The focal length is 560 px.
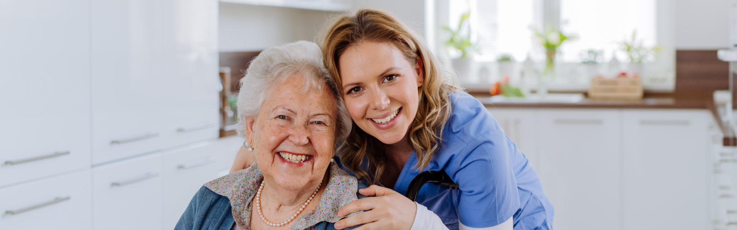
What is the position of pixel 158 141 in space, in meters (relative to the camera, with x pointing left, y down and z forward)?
(0.90, 0.11, 2.40)

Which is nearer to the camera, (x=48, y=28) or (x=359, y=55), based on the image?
(x=359, y=55)

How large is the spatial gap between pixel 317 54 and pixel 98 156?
1.19 metres

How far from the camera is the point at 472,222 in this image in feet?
4.45

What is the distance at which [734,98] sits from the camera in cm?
245

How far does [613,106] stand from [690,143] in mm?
469

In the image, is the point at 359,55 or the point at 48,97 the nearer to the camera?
the point at 359,55

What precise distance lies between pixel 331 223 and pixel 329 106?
0.88 ft

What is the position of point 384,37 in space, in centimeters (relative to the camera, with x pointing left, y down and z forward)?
(-4, -18, 132)

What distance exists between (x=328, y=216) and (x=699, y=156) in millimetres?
2831

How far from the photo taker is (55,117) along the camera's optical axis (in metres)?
1.89

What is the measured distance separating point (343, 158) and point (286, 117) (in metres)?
0.25

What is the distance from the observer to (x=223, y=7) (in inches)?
141

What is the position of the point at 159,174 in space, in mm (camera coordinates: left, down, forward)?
(892, 255, 2400)

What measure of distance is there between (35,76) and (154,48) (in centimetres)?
59

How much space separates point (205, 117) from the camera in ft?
9.08

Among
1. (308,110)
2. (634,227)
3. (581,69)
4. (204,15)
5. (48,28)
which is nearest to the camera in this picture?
(308,110)

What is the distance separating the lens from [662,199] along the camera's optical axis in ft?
11.0

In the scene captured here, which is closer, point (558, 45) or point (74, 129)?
point (74, 129)

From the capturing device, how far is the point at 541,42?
13.3ft

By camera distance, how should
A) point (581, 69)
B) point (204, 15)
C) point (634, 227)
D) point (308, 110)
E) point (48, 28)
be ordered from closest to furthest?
point (308, 110)
point (48, 28)
point (204, 15)
point (634, 227)
point (581, 69)

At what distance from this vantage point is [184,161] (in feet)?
8.45

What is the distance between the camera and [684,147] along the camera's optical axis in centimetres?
327
